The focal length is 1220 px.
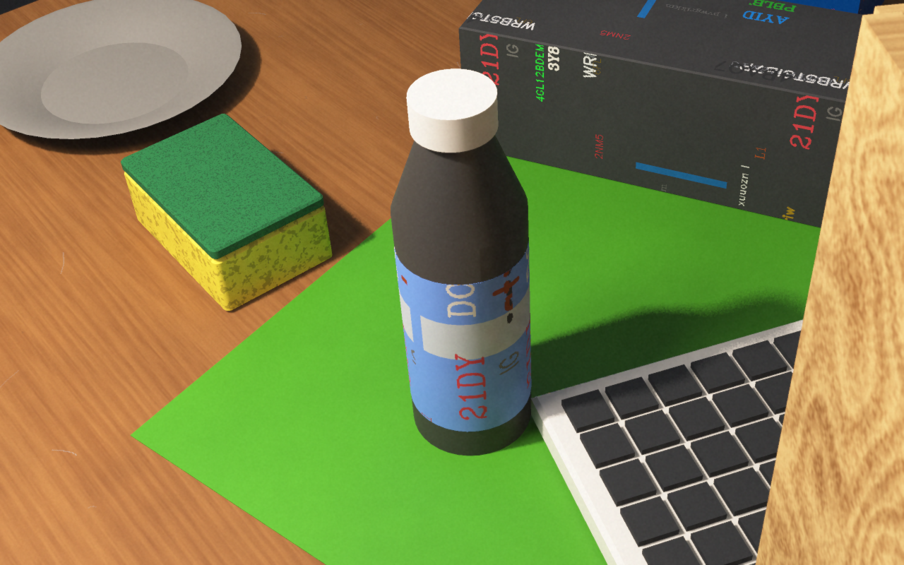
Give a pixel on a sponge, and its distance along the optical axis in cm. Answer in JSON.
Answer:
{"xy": [228, 210], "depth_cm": 55.5}

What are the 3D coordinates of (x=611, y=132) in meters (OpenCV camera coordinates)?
(0.078, -0.074, 0.597)

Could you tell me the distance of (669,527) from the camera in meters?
0.439

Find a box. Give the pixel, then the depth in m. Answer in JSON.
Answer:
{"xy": [673, 94], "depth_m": 0.567}

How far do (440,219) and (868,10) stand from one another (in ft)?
1.296

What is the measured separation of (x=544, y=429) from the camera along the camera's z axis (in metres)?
0.486

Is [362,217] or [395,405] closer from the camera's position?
[395,405]

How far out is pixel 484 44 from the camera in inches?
23.44

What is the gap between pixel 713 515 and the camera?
442mm

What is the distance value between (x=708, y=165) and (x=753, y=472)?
18.2 centimetres

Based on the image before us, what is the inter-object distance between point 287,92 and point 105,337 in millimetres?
204

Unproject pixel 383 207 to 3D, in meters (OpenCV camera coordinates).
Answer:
(-0.034, -0.037, 0.611)

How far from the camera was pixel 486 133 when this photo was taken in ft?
1.316

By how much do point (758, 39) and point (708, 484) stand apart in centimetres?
22.9

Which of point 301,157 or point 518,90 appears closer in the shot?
point 518,90

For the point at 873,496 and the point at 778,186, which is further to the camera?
the point at 778,186

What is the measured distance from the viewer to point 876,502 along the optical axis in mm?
254

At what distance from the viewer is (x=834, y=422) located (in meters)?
0.274

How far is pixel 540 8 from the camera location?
60.4cm
